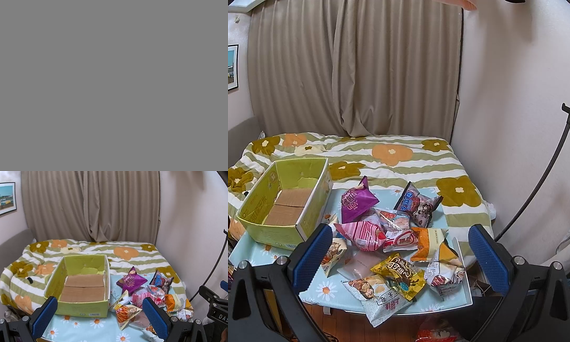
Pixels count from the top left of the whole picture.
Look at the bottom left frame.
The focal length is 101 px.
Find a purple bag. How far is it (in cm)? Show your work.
Location: (131, 281)
Edges: (121, 291), (139, 274)
Apparent span = √((139 - 121)² + (291 - 274)²) = 25 px
Physical span ≈ 11.2 cm
Depth = focal length · physical span / apparent span = 101 · 11.2 / 25 = 45.2 cm
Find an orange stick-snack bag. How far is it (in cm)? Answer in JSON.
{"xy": [125, 313], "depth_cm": 32.1}
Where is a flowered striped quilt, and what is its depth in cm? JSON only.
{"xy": [125, 253], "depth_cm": 111.5}
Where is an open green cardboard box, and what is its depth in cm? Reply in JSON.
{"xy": [82, 309], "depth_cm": 33.5}
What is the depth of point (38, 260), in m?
1.047
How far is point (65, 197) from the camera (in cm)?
111.6
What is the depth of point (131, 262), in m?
1.013
